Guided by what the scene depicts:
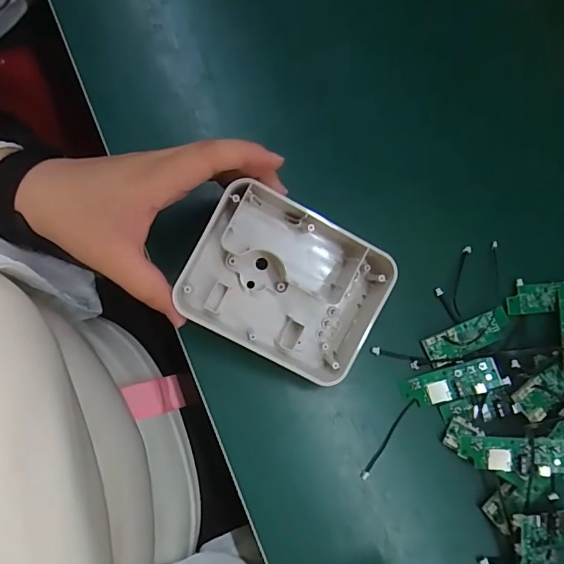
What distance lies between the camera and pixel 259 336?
0.328 meters

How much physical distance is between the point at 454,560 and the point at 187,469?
225mm

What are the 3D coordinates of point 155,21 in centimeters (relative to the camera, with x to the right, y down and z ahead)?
(-11.8, -24.3, 42.0)

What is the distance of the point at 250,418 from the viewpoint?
1.078 feet

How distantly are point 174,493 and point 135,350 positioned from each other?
0.132 metres

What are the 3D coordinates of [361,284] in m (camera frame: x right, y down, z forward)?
(0.059, 0.002, 0.332)

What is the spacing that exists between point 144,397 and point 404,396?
21.3cm

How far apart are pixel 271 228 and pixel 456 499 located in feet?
0.775

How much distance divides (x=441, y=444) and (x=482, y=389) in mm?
51

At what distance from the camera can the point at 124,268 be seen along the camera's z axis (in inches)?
11.08

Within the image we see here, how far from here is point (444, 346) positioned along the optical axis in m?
0.340

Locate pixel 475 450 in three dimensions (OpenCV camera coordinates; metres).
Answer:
(0.134, 0.116, 0.310)

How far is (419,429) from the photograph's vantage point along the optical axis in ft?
1.086

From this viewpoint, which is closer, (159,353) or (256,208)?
(256,208)

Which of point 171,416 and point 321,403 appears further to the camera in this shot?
point 171,416

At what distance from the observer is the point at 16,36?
2.258 ft

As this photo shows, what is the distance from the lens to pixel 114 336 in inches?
16.51

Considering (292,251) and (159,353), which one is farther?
(159,353)

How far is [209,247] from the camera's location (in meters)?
0.314

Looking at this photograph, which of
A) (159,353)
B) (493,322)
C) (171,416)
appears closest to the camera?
(493,322)

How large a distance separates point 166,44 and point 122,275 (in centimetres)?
24.3

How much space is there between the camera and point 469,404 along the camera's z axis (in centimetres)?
33.2

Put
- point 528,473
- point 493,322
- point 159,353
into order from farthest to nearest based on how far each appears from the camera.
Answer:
point 159,353
point 493,322
point 528,473
